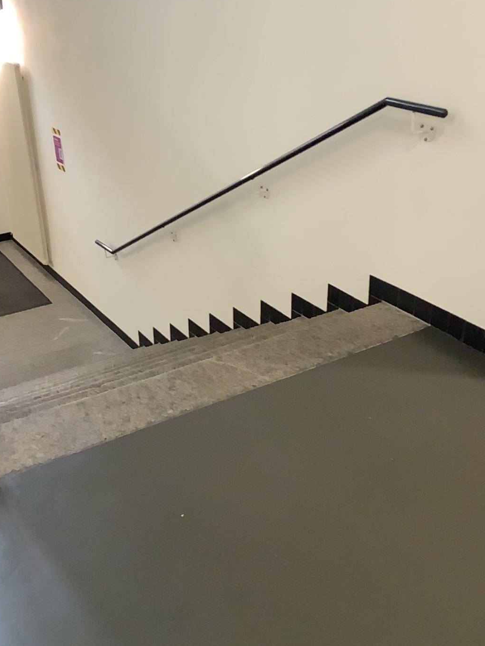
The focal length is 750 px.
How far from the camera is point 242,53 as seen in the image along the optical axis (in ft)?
12.5

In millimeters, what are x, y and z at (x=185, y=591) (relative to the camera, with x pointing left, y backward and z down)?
(143, -1907, 677)

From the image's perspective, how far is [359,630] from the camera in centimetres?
179

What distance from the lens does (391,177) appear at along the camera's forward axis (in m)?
3.16

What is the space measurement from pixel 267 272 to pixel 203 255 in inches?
27.1

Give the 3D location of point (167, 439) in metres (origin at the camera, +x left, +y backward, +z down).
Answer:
(0.25, -2.51, 0.39)

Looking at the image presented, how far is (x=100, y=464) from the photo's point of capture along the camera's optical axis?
238 centimetres

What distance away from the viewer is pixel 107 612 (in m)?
1.85

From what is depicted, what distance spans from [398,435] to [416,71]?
141 cm

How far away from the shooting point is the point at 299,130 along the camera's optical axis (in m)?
3.59

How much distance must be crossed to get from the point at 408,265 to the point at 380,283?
8.6 inches

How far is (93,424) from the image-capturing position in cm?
256

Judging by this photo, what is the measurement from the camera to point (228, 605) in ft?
6.12

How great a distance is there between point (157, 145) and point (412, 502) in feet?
10.9

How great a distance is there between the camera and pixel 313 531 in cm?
210

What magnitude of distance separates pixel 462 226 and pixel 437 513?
1217 mm

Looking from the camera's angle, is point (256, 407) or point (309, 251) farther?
point (309, 251)

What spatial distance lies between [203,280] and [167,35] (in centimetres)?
150

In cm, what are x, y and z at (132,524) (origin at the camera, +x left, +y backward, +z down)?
(31, -213, 57)
